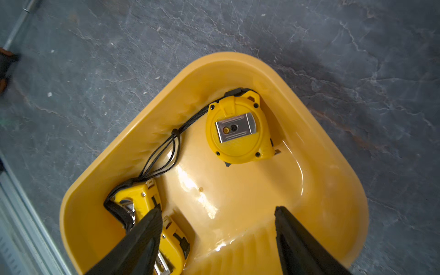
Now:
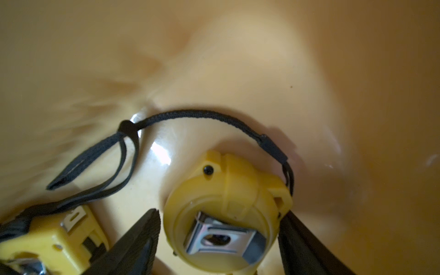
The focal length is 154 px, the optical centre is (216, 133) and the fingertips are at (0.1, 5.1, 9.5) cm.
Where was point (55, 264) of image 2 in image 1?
[139, 206]
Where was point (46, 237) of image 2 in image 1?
[139, 188]
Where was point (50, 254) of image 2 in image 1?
[138, 199]
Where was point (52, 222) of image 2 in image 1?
[141, 183]
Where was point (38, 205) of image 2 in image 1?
[134, 178]
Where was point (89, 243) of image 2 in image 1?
[153, 199]
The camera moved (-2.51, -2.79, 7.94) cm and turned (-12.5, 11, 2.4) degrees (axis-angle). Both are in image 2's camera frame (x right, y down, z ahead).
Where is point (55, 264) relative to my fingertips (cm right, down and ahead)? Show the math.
Match in image 1: (139, 206)
Lens distortion: small
With the camera's turn undone = (139, 206) rotated by (12.5, -11, -2.4) degrees = (109, 178)
Shift in y = 178 - 264 = -86 px
Pixels from centre = 178 - 133 = 45 px
Depth = (focal length * move down - pixels from centre * move ahead) / shift = (154 * (-2.79) - 45 * 7.94) / (-86) = (-429.66 - 357.3) / (-86) = -786.96 / (-86) = 9.2 cm
Right of the camera: about -9.7 cm
Down from the camera: about 7.3 cm
From the fingertips = (right, down, depth) - fingertips = (-9.7, 7.3, 9.2) - (0.1, 5.1, 9.5) = (-9.8, 2.2, -0.3) cm
Would the fingertips close on that exact spot? no
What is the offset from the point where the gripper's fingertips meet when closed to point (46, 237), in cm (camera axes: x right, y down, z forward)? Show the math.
Match in image 1: (139, 188)
Lens distortion: small
With the camera's turn undone = (139, 188) rotated by (12.5, -11, -2.4) degrees = (106, 160)
Shift in y = 160 - 237 = -77 px
Pixels from centre = 160 - 133 = 27 px
Depth = (focal length * move down - pixels from centre * move ahead) / shift = (154 * (-2.79) - 27 * 7.94) / (-77) = (-429.66 - 214.38) / (-77) = -644.04 / (-77) = 8.4 cm
Right of the camera: about -9.2 cm
Down from the camera: about 5.3 cm
From the fingertips = (right, down, depth) - fingertips = (-9.2, 5.3, 8.4) - (0.1, 5.1, 9.5) = (-9.3, 0.2, -1.1) cm
Would the fingertips close on that exact spot? no
